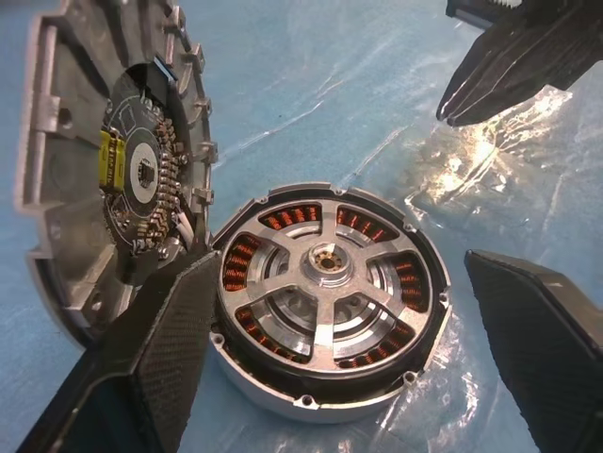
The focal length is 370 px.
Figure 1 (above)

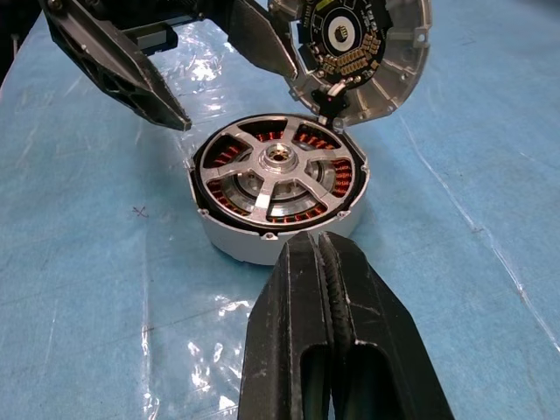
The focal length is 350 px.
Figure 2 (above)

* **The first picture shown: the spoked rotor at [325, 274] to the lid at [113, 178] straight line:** 85 mm
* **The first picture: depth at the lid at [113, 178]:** 88 mm
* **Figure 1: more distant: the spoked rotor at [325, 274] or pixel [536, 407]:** the spoked rotor at [325, 274]
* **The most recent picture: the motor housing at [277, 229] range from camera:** 156 mm
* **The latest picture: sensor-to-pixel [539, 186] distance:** 208 mm
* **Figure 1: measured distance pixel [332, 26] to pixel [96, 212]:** 347 mm
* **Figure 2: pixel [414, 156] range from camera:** 232 mm
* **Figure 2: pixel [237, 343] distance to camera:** 159 mm
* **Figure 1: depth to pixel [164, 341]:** 65 mm
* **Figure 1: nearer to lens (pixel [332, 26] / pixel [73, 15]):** pixel [73, 15]
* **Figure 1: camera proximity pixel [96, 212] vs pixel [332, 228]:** pixel [96, 212]
